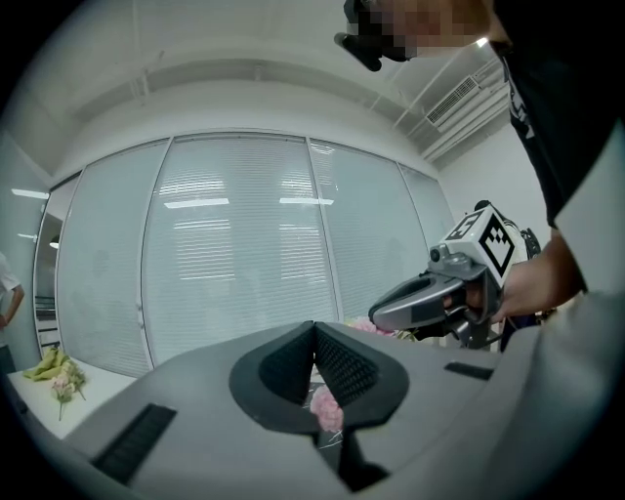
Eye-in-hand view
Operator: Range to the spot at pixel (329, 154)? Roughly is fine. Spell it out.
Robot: one thousand one hundred forty-one millimetres
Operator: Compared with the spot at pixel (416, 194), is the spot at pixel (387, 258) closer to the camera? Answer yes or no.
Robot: yes
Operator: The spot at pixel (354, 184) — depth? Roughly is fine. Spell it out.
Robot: one thousand one hundred thirty-six millimetres
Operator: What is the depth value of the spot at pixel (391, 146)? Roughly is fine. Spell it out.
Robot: one thousand five hundred sixty-two millimetres
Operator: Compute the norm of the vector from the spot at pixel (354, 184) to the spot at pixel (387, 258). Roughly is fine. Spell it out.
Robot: six hundred fifty-six millimetres
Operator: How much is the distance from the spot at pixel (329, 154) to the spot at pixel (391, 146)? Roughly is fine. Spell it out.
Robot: one thousand one hundred one millimetres
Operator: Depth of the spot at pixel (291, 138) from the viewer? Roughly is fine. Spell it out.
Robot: one thousand sixty-six millimetres
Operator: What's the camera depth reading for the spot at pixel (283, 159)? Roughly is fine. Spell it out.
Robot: nine hundred ninety-one millimetres
